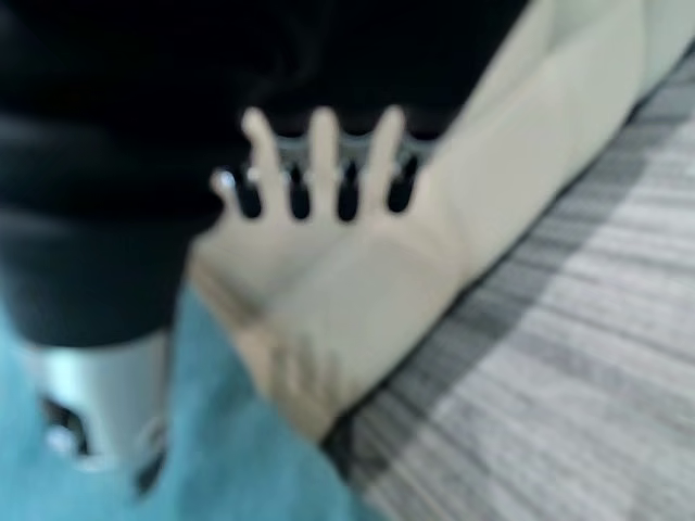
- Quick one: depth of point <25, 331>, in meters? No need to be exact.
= 0.07
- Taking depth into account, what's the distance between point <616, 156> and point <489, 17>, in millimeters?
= 676
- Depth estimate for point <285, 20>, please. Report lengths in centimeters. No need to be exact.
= 5
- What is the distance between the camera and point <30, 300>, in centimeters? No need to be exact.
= 6
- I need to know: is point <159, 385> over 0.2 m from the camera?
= no
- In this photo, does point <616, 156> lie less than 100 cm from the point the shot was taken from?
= yes
